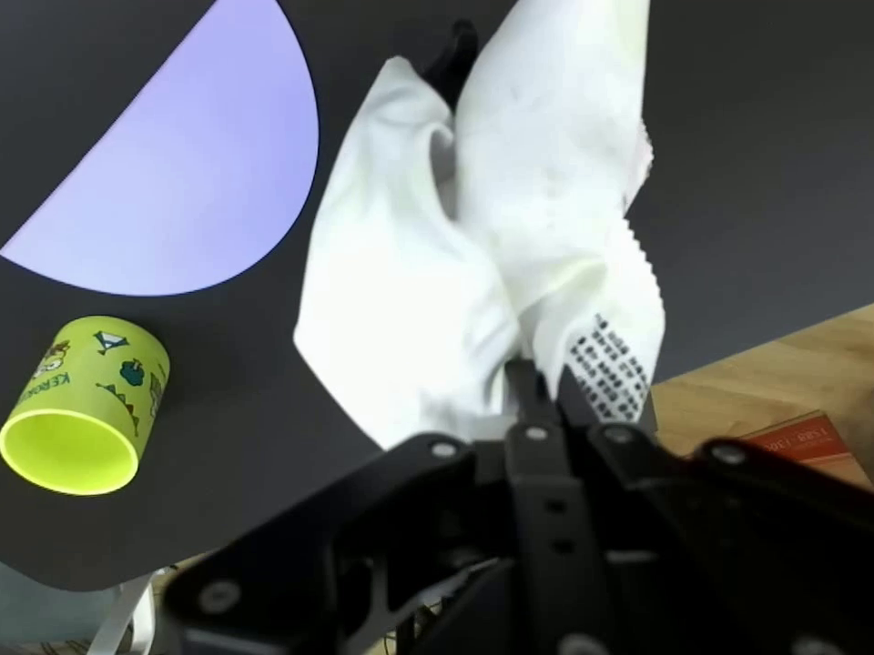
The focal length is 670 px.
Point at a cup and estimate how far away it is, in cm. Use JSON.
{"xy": [75, 433], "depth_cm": 48.1}
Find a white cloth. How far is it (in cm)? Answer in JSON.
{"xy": [479, 267], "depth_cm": 16.3}
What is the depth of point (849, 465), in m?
1.619
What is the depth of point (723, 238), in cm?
47.5
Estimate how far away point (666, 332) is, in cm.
53.0
